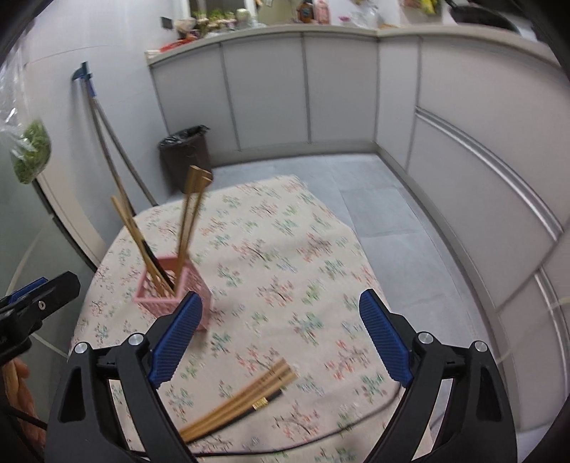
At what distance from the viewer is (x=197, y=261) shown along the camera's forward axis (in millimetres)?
385

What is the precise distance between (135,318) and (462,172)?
36.89 inches

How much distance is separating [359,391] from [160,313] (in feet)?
0.926

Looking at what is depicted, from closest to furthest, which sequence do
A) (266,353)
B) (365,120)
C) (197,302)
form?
(197,302) < (266,353) < (365,120)

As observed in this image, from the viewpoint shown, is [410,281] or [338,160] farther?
[338,160]

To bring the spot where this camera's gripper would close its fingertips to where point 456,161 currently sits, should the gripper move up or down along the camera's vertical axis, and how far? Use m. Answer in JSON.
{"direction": "up", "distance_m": 0.282}

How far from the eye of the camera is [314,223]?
429 mm

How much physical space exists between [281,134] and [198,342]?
1.124 m

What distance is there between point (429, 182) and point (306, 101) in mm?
729

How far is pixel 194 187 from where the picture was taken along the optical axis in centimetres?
23.0

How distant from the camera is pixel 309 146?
1.200 meters

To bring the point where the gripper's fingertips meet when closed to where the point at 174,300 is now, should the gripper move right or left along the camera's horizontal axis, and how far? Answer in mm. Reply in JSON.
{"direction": "left", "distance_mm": 125}

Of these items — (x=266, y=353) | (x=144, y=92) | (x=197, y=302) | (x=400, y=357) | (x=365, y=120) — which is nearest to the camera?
(x=400, y=357)

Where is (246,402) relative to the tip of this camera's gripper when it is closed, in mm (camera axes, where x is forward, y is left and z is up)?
(86, 45, -173)

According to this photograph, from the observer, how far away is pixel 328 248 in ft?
1.261

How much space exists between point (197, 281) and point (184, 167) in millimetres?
874

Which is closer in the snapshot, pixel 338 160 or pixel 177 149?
pixel 177 149

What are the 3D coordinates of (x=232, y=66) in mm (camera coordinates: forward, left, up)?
(838, 246, 843)

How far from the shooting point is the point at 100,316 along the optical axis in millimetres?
308

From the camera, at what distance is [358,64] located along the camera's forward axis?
831mm

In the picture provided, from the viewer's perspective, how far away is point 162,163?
101.9cm

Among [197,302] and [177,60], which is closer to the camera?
[197,302]

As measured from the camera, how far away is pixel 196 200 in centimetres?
23.2

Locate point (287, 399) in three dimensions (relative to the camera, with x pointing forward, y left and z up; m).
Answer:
(0.218, -0.007, -0.204)

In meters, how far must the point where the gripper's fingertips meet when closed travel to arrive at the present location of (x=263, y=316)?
0.200

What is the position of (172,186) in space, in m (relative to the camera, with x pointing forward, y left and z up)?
(1.128, 0.625, 0.281)

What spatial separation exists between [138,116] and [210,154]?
0.508 metres
